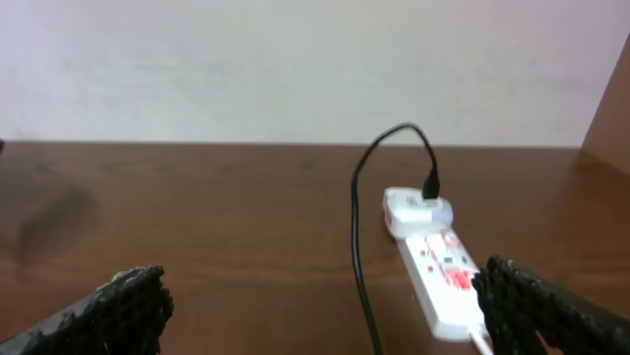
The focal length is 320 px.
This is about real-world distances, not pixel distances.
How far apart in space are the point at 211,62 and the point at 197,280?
15.24 inches

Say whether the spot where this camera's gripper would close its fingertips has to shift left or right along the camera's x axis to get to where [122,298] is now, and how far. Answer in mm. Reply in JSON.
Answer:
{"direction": "left", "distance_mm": 48}

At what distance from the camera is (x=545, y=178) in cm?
51.7

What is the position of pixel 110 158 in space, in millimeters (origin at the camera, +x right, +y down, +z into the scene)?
(-358, -31, 564)

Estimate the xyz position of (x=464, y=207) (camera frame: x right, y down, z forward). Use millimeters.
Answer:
(212, 44, 443)

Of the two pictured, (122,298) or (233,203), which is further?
(233,203)

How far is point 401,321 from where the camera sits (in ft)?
0.925

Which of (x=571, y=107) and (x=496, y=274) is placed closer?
(x=496, y=274)

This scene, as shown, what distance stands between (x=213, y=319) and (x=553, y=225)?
0.426 meters

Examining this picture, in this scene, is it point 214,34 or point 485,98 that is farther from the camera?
point 485,98

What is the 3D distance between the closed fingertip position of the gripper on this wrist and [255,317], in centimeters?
21.9

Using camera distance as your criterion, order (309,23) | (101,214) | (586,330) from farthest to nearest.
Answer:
(309,23), (101,214), (586,330)

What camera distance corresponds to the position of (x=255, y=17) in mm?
523

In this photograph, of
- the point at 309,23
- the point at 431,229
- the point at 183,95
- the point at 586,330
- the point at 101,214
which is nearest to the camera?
the point at 586,330

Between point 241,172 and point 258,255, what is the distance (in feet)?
0.663

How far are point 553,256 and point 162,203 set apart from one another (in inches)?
19.35

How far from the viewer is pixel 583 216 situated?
428 millimetres

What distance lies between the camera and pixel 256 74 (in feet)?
1.863

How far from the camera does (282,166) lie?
0.543 metres

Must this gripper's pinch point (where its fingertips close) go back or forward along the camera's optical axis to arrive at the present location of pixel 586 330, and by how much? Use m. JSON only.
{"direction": "back", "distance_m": 0.038}

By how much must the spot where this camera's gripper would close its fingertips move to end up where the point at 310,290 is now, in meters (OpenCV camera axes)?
(-0.001, 0.077, 0.218)

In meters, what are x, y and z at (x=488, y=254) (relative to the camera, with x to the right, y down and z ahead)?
(0.201, 0.090, 0.361)

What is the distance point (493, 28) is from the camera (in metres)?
0.536

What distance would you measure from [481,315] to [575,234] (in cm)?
23.3

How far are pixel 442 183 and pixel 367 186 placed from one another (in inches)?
4.73

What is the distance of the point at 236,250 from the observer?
36.1 centimetres

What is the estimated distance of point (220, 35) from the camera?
0.536 m
